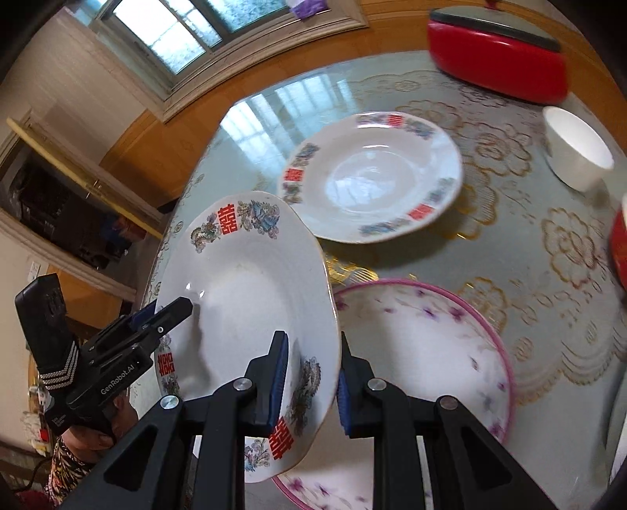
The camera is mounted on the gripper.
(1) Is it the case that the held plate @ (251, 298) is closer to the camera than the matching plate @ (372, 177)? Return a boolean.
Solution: true
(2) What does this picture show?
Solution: A gripper is holding a decorated white plate above a patterned table with other plates, a white bowl and a red container with a dark lid, while another gripper and a hand are visible at the left.
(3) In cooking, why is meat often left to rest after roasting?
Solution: Resting lets the juices settle back through the meat so that it stays moist when cut.
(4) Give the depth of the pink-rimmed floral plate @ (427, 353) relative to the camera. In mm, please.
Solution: ~161 mm
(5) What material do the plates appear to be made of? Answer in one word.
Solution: Ceramic
